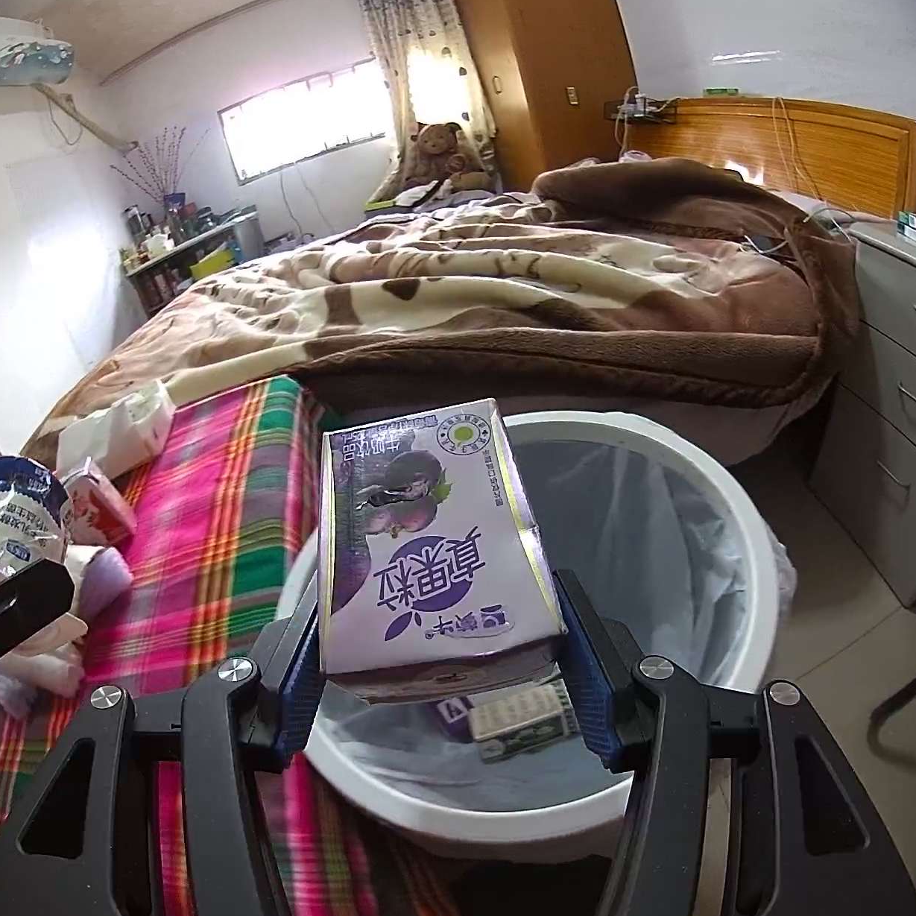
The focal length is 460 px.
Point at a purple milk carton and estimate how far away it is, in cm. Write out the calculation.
Pixel: (426, 539)
Edge pixels: (319, 562), (532, 518)
Size in pixels = √((532 - 319)² + (562 - 518)²) = 217 px
Real size ≈ 4.9 cm
Depth = focal length · real size / size in pixels = 460 · 4.9 / 217 = 10.4 cm
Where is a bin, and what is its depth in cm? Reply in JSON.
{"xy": [739, 493], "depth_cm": 18.4}
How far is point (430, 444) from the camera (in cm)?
11.7
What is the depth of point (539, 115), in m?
1.471
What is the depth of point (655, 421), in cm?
53.7
